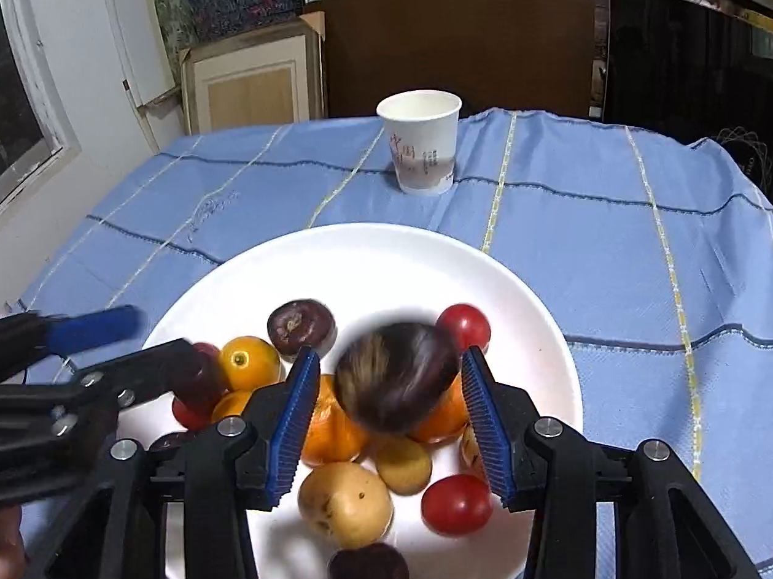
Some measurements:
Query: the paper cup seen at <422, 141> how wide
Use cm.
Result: The paper cup seen at <422, 141>: about 6 centimeters.
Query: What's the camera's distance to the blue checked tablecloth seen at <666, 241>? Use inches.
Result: Approximately 10 inches.
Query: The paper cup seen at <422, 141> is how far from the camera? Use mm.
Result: 302 millimeters.
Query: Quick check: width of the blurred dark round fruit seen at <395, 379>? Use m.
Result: Looks like 0.03 meters.
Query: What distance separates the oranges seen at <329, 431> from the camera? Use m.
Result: Roughly 0.15 meters.
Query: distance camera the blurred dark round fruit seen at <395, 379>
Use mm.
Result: Somewhere near 106 millimeters.
